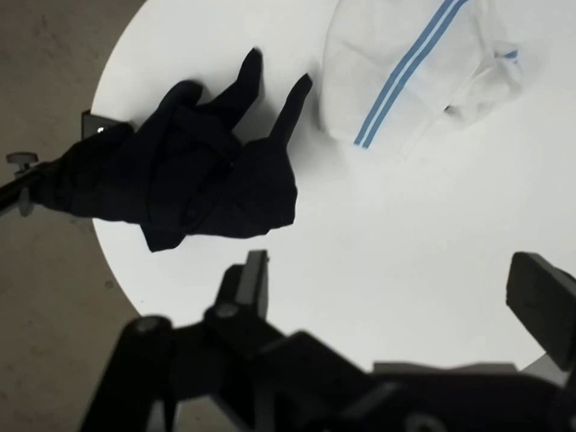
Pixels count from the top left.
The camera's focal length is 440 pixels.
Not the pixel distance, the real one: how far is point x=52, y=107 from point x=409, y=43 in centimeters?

146.8 cm.

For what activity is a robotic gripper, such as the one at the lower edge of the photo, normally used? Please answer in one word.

Grasping

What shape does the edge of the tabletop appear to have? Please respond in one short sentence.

The edge of the tabletop appears to be curved, as on a round table.

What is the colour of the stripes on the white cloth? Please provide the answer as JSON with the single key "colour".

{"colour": "blue"}

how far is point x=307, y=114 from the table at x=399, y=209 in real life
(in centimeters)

21.8 cm.

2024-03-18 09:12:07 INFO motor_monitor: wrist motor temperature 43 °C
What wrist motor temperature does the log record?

43 °C

